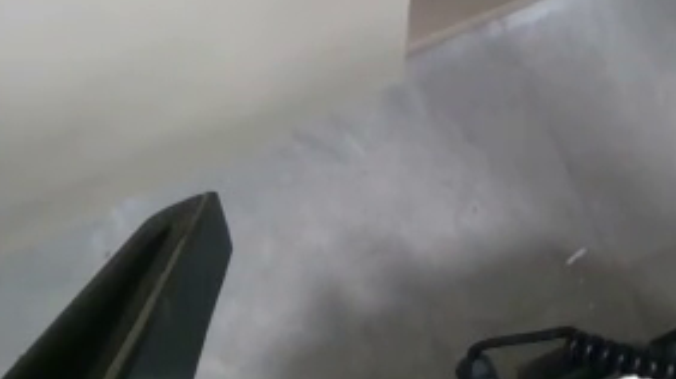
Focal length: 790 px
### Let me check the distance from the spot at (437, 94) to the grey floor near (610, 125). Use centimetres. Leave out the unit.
14.9

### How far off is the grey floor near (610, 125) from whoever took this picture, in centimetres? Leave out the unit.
64.3

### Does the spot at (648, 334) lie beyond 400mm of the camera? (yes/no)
yes

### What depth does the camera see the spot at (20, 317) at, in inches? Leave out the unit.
24.7

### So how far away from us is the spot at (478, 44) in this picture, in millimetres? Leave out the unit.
654

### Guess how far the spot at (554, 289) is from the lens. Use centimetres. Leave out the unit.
62.9

